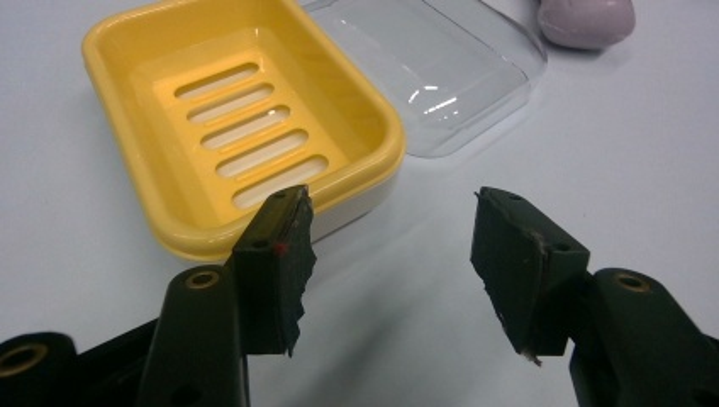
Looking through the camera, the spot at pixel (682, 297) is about 145 mm away.
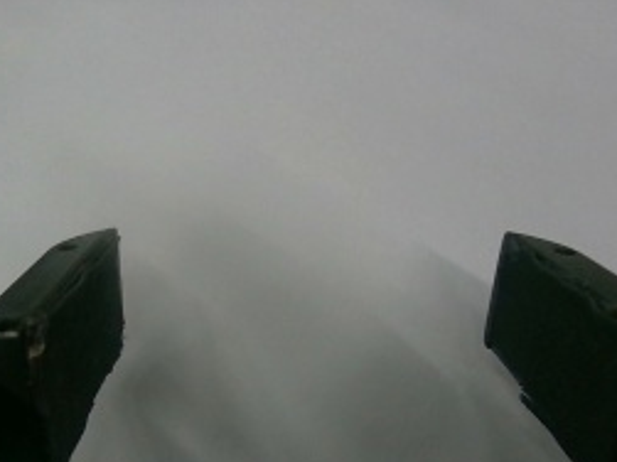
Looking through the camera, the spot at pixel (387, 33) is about 185 mm away.
